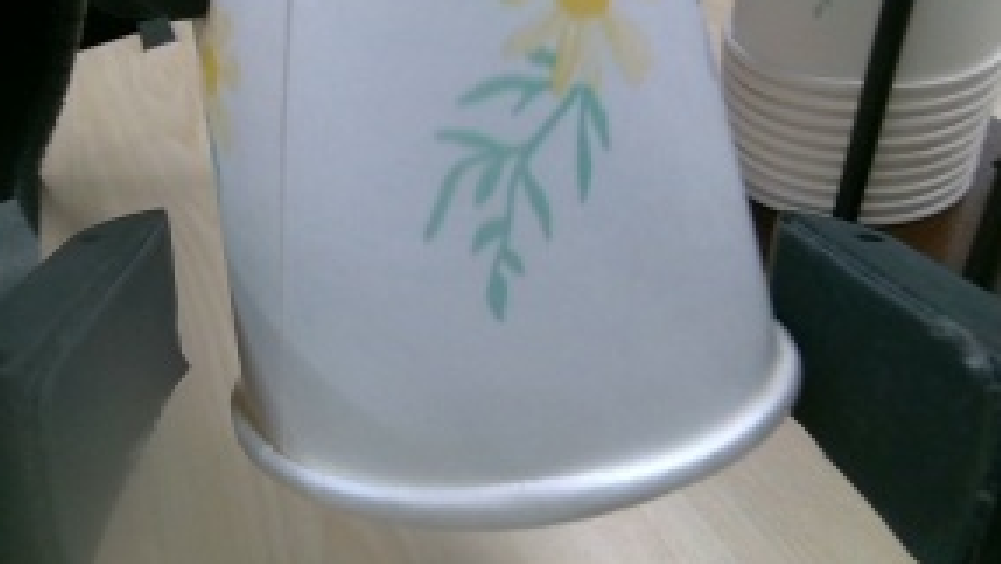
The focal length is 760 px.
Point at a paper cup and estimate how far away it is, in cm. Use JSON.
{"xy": [519, 352], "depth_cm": 6.9}
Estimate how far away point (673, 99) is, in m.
0.071
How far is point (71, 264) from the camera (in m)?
0.078
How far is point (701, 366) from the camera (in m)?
0.074
